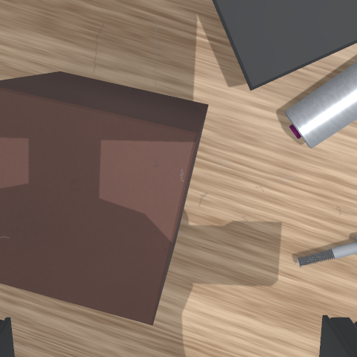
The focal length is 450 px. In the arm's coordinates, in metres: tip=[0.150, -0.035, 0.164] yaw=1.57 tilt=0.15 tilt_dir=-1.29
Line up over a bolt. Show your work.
Bolt: pixel (338, 251)
Spot straight below the gripper: (192, 221)
Gap right in the image ≈ 0.050 m
Gap up in the image ≈ -0.006 m
Image right, in the arm's axes = (cos(yaw), sin(yaw)) = (cos(1.57), sin(1.57)) = (0.001, 1.000)
Image up, in the arm's axes = (-sin(yaw), cos(yaw)) = (-1.000, 0.001)
Move = gap right · image right + gap up · image up = 0.050 · (0.001, 1.000) + (-0.006) · (-1.000, 0.001) = (0.006, 0.050) m
New position = tip + move = (0.150, -0.035) + (0.006, 0.050) = (0.156, 0.015) m
Distance to move = √(0.006² + 0.050²) = 0.050 m
Lined up already (within 0.02 m)? 0.050 ≥ 0.02, so no
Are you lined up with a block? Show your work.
Block: pixel (81, 189)
Spot straight below the gripper: (192, 221)
Gap right in the image ≈ -0.023 m
Gap up in the image ≈ 0.028 m
Image right, in the arm's axes = (cos(yaw), sin(yaw)) = (cos(1.57), sin(1.57)) = (0.001, 1.000)
Image up, in the arm's axes = (-sin(yaw), cos(yaw)) = (-1.000, 0.001)
Move = gap right · image right + gap up · image up = -0.023 · (0.001, 1.000) + 0.028 · (-1.000, 0.001) = (-0.028, -0.023) m
New position = tip + move = (0.150, -0.035) + (-0.028, -0.023) = (0.122, -0.058) m
Distance to move = √((-0.028)² + (-0.023)²) = 0.036 m
Lined up (within 0.02 m)? 0.036 ≥ 0.02, so no
